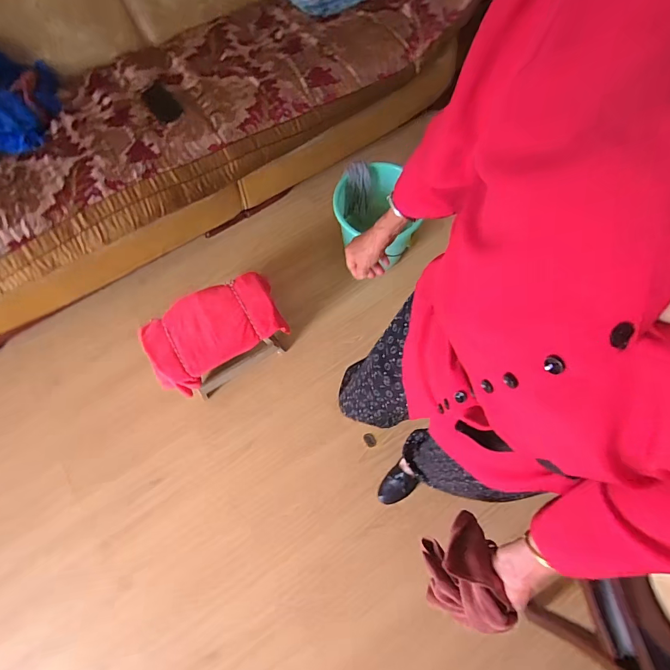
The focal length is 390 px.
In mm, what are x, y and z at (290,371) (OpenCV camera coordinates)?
(-154, 126, 1346)

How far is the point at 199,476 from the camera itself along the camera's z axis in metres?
1.20

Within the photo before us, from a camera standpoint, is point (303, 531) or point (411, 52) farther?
point (411, 52)

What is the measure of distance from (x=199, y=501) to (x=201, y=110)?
1190 millimetres

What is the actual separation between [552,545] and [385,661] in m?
0.85

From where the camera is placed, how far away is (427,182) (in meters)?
0.42

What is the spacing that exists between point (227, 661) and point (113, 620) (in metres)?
0.34

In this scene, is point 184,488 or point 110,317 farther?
point 110,317

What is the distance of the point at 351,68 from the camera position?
4.106 ft

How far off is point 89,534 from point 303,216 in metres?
1.29

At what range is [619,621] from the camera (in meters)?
0.74

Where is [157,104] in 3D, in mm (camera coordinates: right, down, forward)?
(-554, -717, 1207)

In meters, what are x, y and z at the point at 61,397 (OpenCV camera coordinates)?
(-0.926, 0.213, 1.311)

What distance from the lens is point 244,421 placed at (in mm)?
1269

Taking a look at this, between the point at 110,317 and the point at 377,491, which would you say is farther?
the point at 110,317

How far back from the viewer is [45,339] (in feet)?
4.37

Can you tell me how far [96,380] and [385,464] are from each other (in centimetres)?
100.8

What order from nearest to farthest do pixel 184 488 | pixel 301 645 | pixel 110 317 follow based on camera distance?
pixel 301 645
pixel 184 488
pixel 110 317

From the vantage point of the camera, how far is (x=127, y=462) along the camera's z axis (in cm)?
124.6

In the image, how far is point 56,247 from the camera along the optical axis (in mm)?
1052

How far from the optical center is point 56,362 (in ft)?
4.35

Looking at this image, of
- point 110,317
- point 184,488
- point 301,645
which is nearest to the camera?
point 301,645

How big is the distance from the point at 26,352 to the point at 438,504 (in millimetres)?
1448
